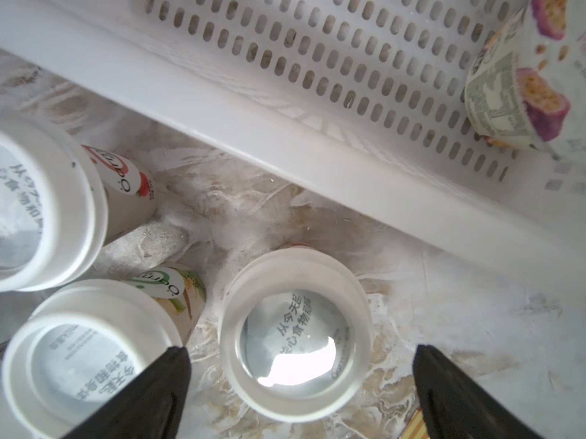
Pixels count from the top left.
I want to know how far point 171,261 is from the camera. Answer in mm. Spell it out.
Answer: one hundred eighty-four millimetres
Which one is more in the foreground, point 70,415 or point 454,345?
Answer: point 70,415
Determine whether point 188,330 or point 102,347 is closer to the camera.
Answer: point 102,347
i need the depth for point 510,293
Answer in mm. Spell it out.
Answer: one hundred seventy-seven millimetres
